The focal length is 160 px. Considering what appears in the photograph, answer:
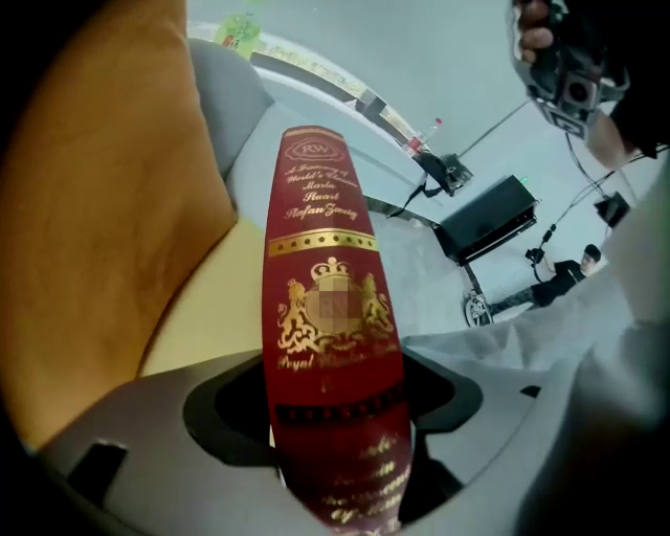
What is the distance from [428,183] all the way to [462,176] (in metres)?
0.293

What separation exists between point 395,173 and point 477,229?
1.058m

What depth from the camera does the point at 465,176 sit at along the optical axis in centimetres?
80.5

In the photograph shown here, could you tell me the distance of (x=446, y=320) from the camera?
33.98 inches

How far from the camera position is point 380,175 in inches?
28.18

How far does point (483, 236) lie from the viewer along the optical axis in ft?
3.603

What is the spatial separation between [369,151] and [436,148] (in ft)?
2.237

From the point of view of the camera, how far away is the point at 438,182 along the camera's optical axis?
2.678 feet

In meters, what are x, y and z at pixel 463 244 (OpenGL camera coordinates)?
(1.160, 0.231, -1.229)

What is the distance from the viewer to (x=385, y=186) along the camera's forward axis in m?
0.801

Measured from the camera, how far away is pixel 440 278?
104.9cm

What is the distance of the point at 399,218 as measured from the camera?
1.158 meters

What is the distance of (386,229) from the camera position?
98.2cm

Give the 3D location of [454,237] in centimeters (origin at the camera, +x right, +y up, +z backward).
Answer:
(110.8, 30.6, -128.1)

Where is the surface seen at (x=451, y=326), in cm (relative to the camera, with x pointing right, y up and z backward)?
(74.3, -36.9, -86.8)
